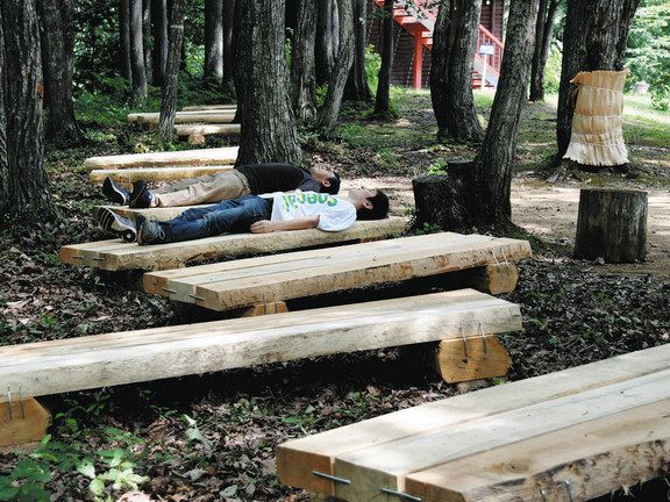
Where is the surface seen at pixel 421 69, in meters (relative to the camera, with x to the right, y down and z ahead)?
(3.19, -6.70, 34.53)

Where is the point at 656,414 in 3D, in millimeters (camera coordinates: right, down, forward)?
(1298, 659, 3782)

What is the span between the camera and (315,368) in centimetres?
634

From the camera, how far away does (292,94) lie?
18.0 metres

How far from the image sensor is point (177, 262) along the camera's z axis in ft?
24.1

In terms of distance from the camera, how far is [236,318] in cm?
610

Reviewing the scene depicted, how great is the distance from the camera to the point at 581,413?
381 cm

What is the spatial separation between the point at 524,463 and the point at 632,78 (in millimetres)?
37432

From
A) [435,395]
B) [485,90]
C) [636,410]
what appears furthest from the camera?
[485,90]

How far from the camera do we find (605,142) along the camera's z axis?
14963 mm

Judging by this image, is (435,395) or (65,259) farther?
(65,259)

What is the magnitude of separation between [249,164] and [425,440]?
6534 millimetres

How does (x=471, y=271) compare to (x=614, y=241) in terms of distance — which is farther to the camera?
(x=614, y=241)

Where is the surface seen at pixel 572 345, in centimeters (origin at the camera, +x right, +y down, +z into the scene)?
(173, 69, 683)

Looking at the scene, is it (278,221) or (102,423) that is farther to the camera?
(278,221)

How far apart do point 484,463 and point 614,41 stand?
12567mm

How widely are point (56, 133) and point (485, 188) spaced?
27.0ft

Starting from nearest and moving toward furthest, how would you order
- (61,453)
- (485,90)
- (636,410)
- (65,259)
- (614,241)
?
1. (636,410)
2. (61,453)
3. (65,259)
4. (614,241)
5. (485,90)

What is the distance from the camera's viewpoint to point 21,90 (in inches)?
350

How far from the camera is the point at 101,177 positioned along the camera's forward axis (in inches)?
426

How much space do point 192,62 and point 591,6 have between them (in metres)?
22.0

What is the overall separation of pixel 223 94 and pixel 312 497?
22.1 meters

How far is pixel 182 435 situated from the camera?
520cm
